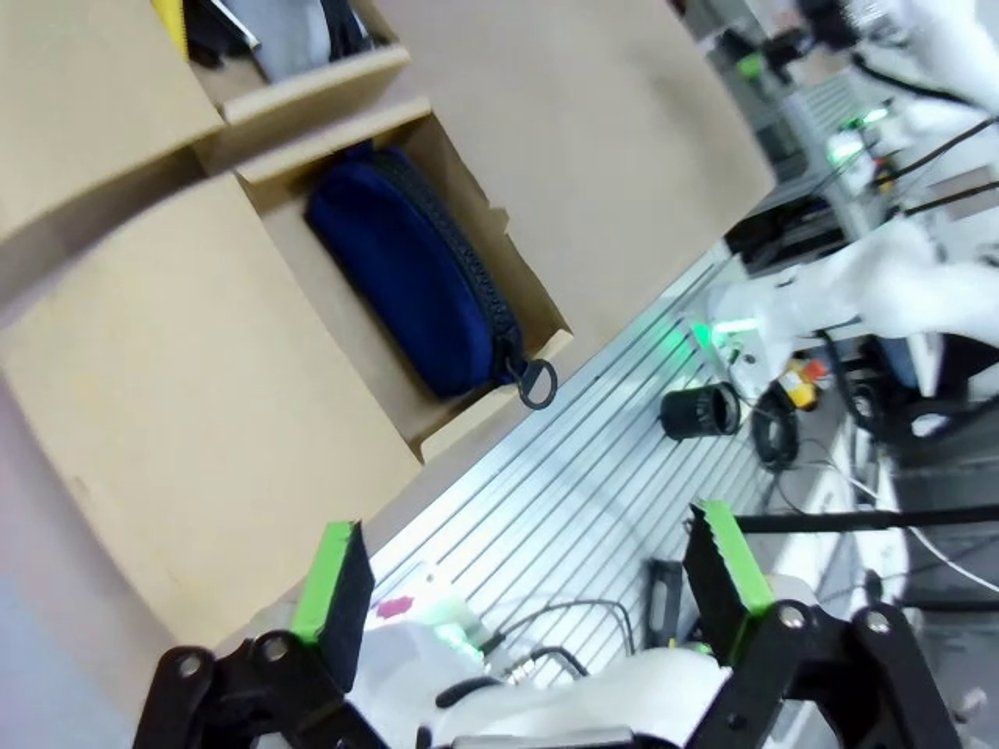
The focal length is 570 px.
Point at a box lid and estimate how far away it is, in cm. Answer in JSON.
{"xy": [206, 425], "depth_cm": 31.0}
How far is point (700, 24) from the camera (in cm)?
335.6
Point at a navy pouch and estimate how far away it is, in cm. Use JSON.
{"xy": [376, 214], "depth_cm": 42.1}
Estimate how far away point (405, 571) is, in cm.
59.9
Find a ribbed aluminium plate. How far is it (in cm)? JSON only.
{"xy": [559, 515], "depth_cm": 73.0}
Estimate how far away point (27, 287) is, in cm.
31.6
